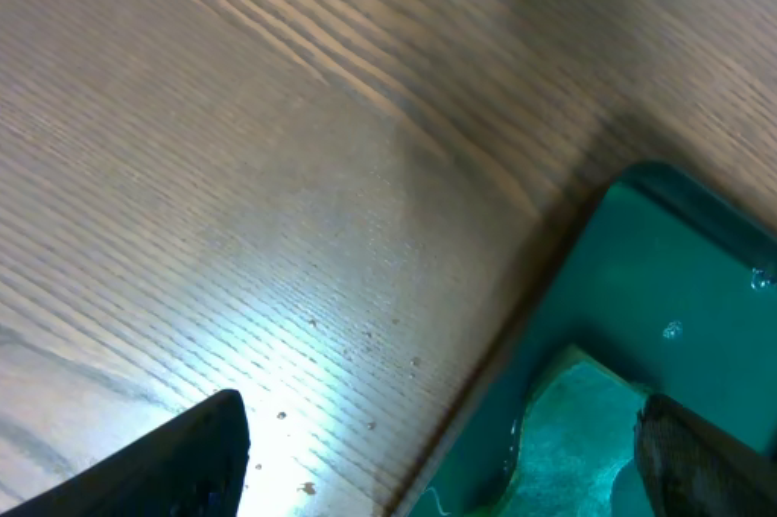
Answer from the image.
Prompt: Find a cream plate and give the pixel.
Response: Not in this picture.

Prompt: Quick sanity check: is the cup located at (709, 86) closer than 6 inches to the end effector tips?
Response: Not found.

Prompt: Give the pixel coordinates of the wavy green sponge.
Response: (577, 425)

